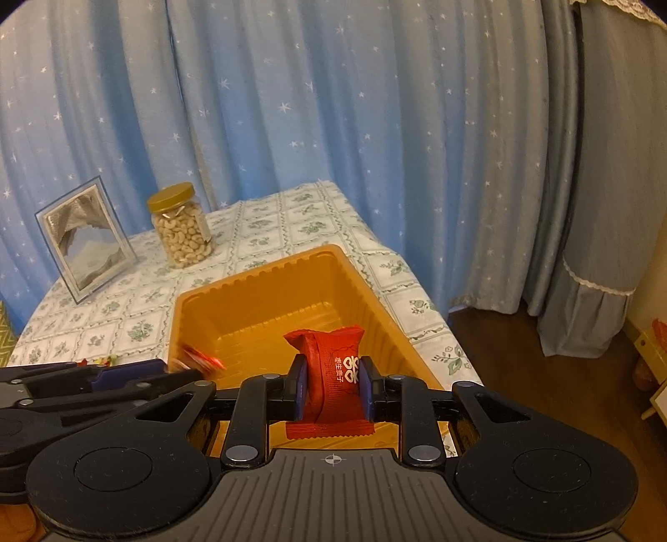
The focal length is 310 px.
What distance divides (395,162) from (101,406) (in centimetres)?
93.7

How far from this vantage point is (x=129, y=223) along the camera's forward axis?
29.77 inches

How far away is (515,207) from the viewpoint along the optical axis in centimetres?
100.5

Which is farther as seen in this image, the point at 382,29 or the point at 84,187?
the point at 382,29

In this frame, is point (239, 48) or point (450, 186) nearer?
point (239, 48)

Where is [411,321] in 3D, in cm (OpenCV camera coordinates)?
(9.0, 3.7, 34.9)

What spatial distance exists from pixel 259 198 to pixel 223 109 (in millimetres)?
267

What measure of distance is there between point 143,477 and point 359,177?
0.935 m

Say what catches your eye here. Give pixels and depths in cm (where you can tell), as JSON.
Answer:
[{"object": "tray", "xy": [259, 279], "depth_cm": 37.0}, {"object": "blurred red wrapper", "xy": [200, 361]}, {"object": "red candy packet", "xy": [334, 375], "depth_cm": 12.9}]

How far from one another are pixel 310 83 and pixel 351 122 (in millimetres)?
190

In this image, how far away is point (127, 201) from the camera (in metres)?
0.740

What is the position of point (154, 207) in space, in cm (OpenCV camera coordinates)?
(-31.6, -14.5, 47.7)

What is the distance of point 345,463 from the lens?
5.5cm

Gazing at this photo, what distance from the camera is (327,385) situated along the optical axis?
127mm

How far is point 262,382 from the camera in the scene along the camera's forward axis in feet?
0.297

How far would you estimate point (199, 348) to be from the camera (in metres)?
0.324

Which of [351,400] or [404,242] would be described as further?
[404,242]

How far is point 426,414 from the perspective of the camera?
0.237 feet
